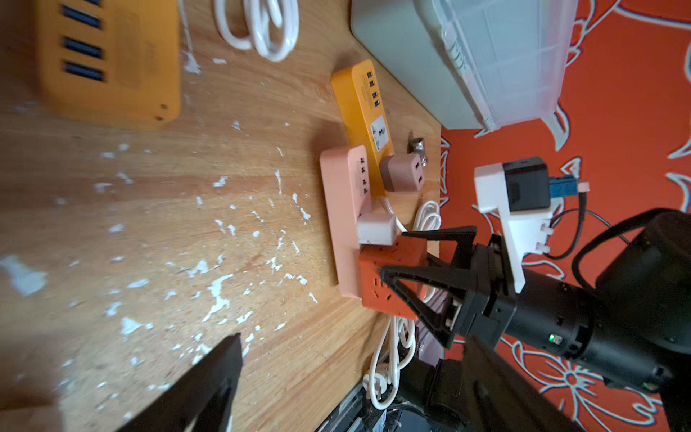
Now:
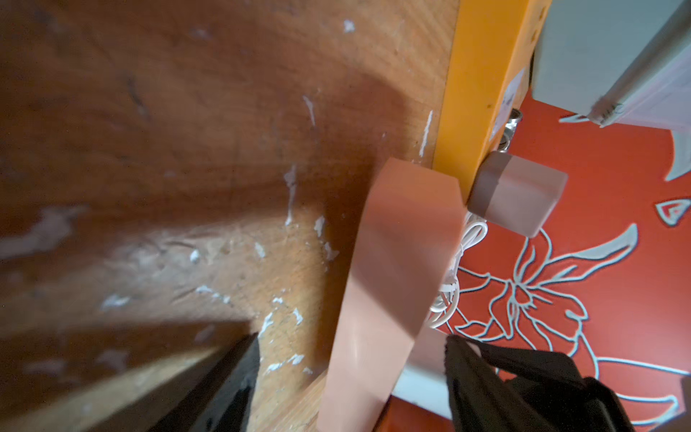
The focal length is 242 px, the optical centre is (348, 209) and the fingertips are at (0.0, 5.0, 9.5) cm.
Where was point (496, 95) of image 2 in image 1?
[365, 129]
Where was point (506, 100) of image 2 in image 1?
[377, 131]
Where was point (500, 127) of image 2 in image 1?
[385, 144]
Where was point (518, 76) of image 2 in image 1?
[380, 118]
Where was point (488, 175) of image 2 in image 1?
[384, 167]
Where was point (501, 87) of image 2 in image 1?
[366, 125]
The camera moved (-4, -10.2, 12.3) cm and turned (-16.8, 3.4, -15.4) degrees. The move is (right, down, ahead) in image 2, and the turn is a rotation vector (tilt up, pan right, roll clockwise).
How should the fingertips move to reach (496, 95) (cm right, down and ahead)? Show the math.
Same point in image 1: (365, 129)
Lens distortion: small
With the camera's turn undone = (365, 129) rotated by (16.8, -3.4, 15.4) degrees = (386, 48)
Disparity in x = 386 - 496 = -110 px
Pixels from centre = 386 - 348 = 38 px
Depth = (focal length · move right - pixels from centre · move ahead) / disparity = (242 · (-4) - 38 · 12.3) / (-110) = (-968 - 467.4) / (-110) = -1435.4 / (-110) = 13.0 cm
Right of the camera ≈ 7.9 cm
Down from the camera ≈ -5.8 cm
Offset = (right, down, depth) - fingertips = (7.9, -5.8, 13.0) - (0.0, 5.0, 9.5) = (7.9, -10.8, 3.5) cm
Would closing now pinch that exact spot? no
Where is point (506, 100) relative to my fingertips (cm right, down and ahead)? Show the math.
Same point in image 1: (377, 131)
Lens distortion: small
With the camera's turn undone = (377, 131) rotated by (16.8, -3.4, 15.4) degrees = (399, 55)
Disparity in x = 399 - 506 = -107 px
Pixels from centre = 399 - 348 = 51 px
Depth = (focal length · move right - pixels from centre · move ahead) / disparity = (242 · (-4) - 51 · 12.3) / (-107) = (-968 - 627.3) / (-107) = -1595.3 / (-107) = 14.9 cm
Right of the camera ≈ 9.7 cm
Down from the camera ≈ -6.3 cm
Offset = (right, down, depth) - fingertips = (9.7, -6.3, 14.9) - (0.0, 5.0, 9.5) = (9.7, -11.3, 5.4) cm
Would closing now pinch that exact spot? no
